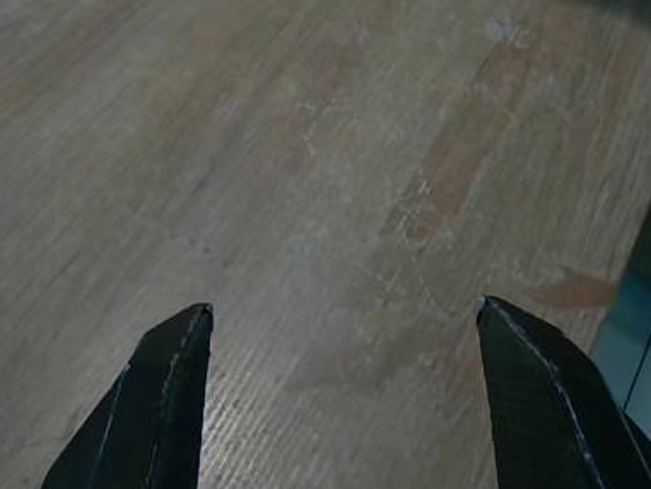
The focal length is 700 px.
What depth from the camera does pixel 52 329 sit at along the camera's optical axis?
22.3 cm

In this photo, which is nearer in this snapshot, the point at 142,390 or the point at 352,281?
the point at 142,390

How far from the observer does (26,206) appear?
24.4 centimetres

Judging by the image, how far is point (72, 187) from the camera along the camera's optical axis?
0.250m

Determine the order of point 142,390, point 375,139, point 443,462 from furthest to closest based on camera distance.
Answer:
1. point 375,139
2. point 443,462
3. point 142,390

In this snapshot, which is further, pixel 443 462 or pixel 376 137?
pixel 376 137

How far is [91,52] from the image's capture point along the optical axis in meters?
0.280

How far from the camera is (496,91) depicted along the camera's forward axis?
0.951ft

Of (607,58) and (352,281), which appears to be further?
(607,58)

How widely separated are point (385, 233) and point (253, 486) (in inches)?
3.83

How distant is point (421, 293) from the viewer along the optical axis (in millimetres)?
245

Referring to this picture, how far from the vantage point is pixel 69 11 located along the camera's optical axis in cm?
28.8

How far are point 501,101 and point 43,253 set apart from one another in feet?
0.601

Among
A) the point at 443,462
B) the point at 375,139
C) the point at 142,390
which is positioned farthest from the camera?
the point at 375,139

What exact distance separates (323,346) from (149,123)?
0.109 m

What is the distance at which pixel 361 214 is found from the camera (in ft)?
0.844

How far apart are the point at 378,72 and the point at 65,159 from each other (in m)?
0.128

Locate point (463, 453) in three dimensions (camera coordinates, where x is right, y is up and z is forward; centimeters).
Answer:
(4.2, -6.4, 22.0)

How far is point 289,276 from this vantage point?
242 millimetres

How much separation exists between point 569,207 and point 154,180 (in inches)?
6.00

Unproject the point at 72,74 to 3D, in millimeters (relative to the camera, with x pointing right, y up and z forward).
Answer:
(-99, 67, 274)

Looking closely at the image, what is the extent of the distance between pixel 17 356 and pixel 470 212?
0.162m

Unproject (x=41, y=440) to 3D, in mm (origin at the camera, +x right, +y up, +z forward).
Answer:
(-84, -58, 206)
